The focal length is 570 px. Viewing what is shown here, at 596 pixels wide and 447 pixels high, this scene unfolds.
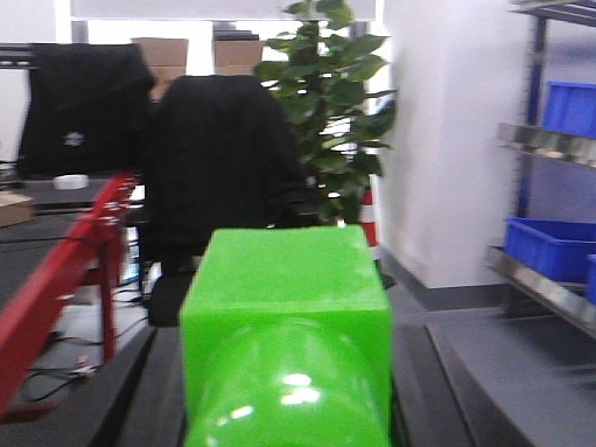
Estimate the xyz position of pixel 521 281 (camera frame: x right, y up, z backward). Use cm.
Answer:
(85.1, -22.0, -225.0)

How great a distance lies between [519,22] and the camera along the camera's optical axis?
2311mm

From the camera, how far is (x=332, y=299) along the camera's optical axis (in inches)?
3.57

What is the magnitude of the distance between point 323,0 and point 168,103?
3.828 ft

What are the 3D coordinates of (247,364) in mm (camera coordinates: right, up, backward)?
(-7, -20, -82)

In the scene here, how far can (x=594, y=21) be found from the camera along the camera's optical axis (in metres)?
2.200

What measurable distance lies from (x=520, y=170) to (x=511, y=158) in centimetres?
7.0

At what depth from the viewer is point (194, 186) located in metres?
1.983

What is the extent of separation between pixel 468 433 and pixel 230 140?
198.3 cm

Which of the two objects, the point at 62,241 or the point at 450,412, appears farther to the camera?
the point at 62,241

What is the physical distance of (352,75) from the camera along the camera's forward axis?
2.694 meters

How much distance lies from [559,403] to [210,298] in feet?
7.206

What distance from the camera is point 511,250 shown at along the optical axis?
234.2 centimetres

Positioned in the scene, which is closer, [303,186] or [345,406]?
[345,406]

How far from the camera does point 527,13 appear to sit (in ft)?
7.301

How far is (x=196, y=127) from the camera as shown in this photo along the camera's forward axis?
1.981 m

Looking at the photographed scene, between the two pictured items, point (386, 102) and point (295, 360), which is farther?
point (386, 102)

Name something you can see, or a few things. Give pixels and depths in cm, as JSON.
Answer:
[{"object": "green block", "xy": [286, 319], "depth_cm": 8.8}]
